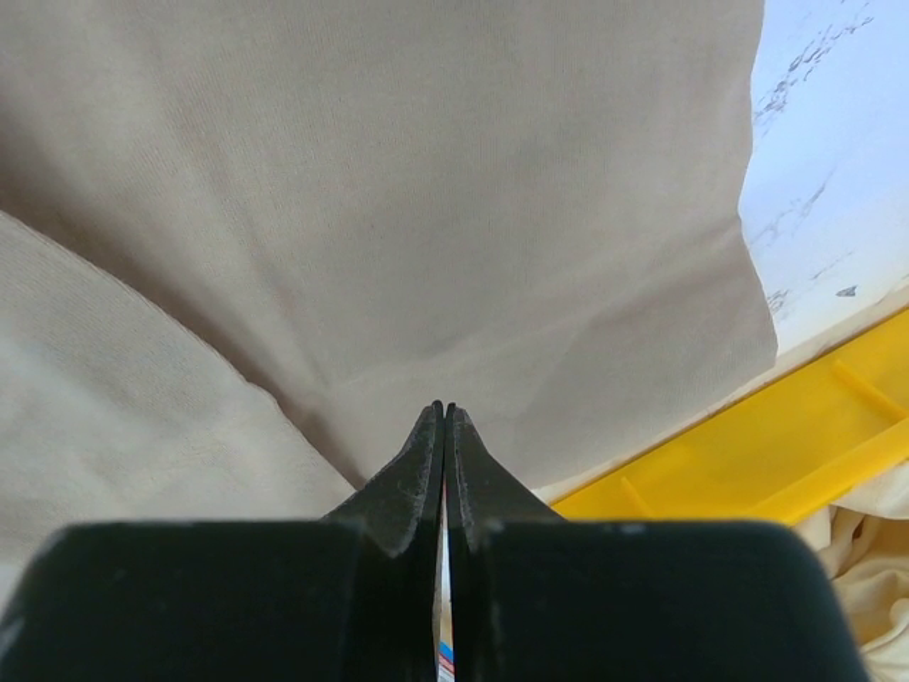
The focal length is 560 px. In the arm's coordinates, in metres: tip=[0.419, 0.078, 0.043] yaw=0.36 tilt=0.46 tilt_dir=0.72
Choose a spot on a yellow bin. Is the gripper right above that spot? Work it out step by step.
Yellow bin: at (739, 455)
Where the gripper would land: (404, 352)
Gap right in the picture ≈ 0.147 m
Gap up in the picture ≈ -0.094 m
Picture right, in the arm's axes = (cos(yaw), sin(yaw)) = (cos(0.36), sin(0.36)) = (0.936, 0.352)
Picture up, in the arm's axes = (-sin(yaw), cos(yaw)) = (-0.352, 0.936)
Move = gap right * picture right + gap up * picture up = 0.147 * (0.936, 0.352) + (-0.094) * (-0.352, 0.936) = (0.171, -0.036) m
Target = tip + move = (0.419, 0.078) + (0.171, -0.036) = (0.590, 0.042) m
Distance to move = sqrt(0.171^2 + (-0.036)^2) = 0.175 m
Lined up (within 0.02 m)? 0.175 >= 0.02, so no
